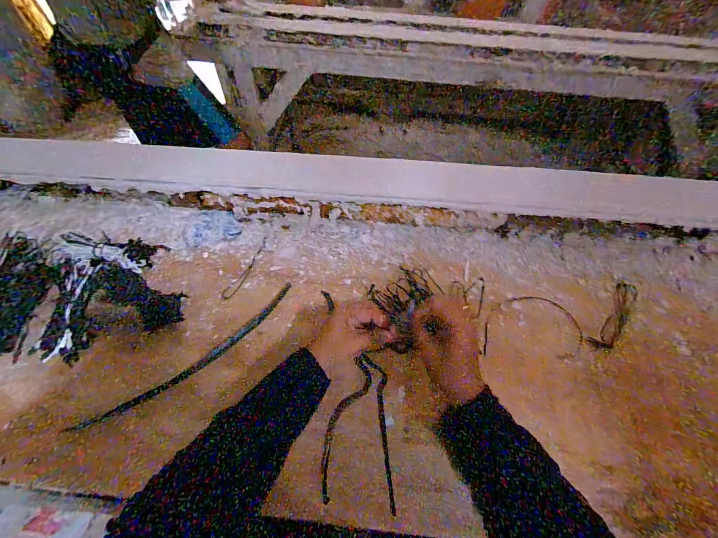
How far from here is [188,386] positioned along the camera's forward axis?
1.382ft

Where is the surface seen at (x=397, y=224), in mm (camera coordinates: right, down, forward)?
(71, -83, 606)

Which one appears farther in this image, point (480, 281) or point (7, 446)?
point (480, 281)

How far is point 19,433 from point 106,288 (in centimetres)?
18.6

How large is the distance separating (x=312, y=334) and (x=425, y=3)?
5.976 ft

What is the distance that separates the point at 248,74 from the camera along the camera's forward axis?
4.216ft

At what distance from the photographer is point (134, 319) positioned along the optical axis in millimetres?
465

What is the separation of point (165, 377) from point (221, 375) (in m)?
0.070

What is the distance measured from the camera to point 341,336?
1.553 ft

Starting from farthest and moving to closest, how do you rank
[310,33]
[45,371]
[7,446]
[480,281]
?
[310,33], [480,281], [45,371], [7,446]

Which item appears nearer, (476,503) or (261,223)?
(476,503)

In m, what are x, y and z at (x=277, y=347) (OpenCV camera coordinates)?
(-0.115, 0.110, 0.461)

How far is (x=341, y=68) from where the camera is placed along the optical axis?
4.291 feet

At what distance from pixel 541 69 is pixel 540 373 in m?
1.099

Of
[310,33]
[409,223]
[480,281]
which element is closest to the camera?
[480,281]

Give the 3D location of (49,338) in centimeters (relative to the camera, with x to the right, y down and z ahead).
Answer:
(-38.9, 8.8, 41.3)

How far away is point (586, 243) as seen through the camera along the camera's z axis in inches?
23.35

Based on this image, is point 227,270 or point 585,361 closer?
point 585,361

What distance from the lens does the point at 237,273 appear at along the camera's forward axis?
0.538 meters

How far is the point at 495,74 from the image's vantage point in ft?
3.889

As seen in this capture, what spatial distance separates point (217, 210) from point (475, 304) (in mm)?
474

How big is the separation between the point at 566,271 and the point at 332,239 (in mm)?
408

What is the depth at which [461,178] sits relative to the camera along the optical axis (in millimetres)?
888
